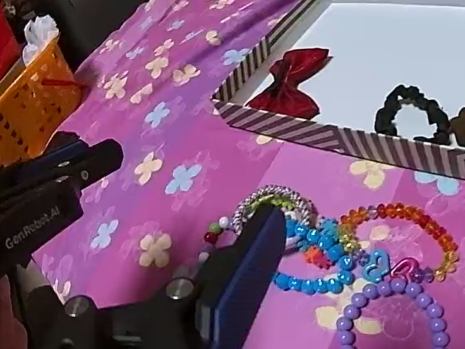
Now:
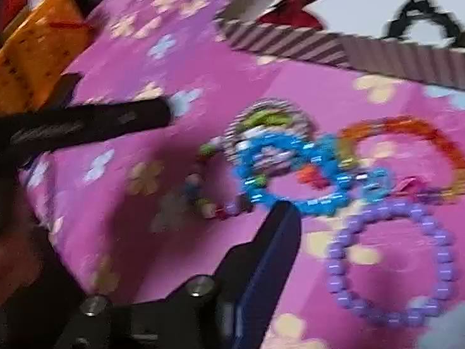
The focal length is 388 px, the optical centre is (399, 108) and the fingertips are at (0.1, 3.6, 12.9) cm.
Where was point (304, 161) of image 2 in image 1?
[310, 245]
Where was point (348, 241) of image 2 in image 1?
[354, 315]
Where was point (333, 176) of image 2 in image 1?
[337, 259]
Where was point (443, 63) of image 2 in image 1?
[430, 155]
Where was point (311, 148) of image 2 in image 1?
[316, 235]
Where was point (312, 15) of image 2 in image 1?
[305, 95]
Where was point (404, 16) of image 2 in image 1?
[393, 102]
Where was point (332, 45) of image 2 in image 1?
[328, 135]
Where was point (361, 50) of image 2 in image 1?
[355, 142]
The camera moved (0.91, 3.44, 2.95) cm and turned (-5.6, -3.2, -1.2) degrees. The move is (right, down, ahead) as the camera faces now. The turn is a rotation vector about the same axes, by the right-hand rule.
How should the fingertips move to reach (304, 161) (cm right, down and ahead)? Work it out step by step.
In image 1: (310, 245)
Lens distortion: too large to triangulate
Depth by eye: about 22.9 cm
Right of the camera: about -5.8 cm
Down from the camera: about 3.2 cm
Offset = (right, down, depth) - fingertips = (-5.8, 3.2, 22.9) - (0.1, 3.6, 12.9) = (-5.9, -0.4, 10.0) cm
Would closing now pinch that exact spot? no
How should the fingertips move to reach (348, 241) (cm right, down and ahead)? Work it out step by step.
In image 1: (354, 315)
Lens distortion: too large to triangulate
Depth by eye: about 19.4 cm
Right of the camera: about -2.7 cm
Down from the camera: about 7.0 cm
Offset = (right, down, depth) - fingertips = (-2.7, 7.0, 19.4) - (0.1, 3.6, 12.9) = (-2.8, 3.4, 6.5) cm
Would closing now pinch that exact spot? no
